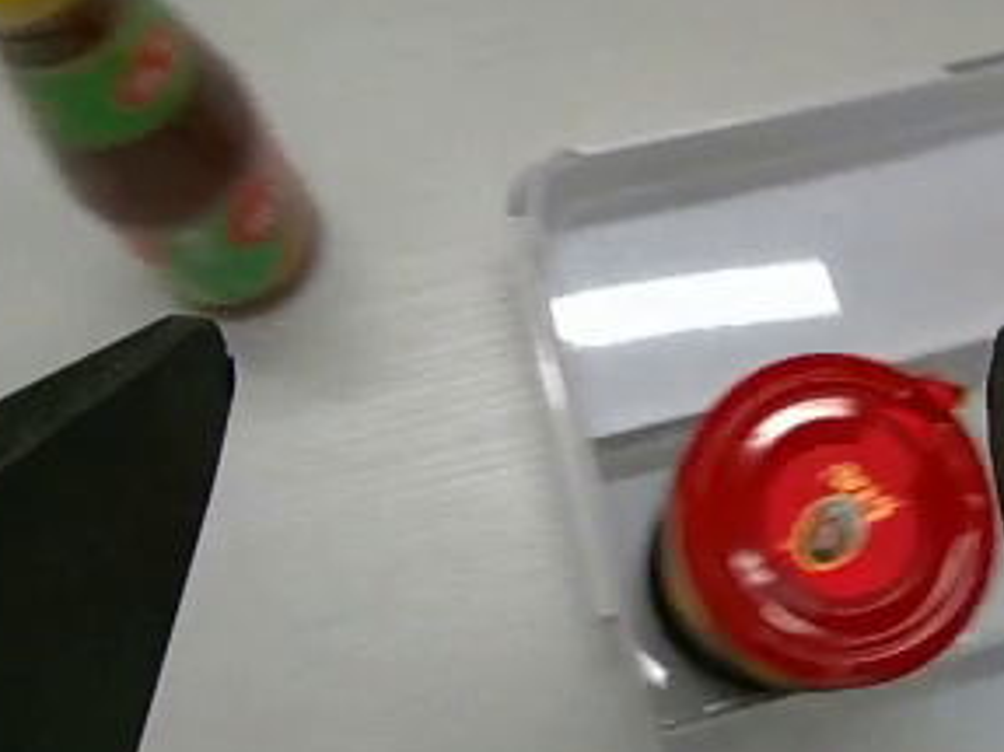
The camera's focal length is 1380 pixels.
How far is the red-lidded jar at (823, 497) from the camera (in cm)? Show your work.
Physical size ≈ 6.5 cm
Opposite edges: (823, 355), (823, 687)
Size in pixels = 687 - 355 = 332 px
Depth = focal length * physical size / size in pixels = 1380 * 6.5 / 332 = 27.0 cm
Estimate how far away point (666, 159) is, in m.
0.418
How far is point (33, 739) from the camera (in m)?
0.107
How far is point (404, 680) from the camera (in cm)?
39.3
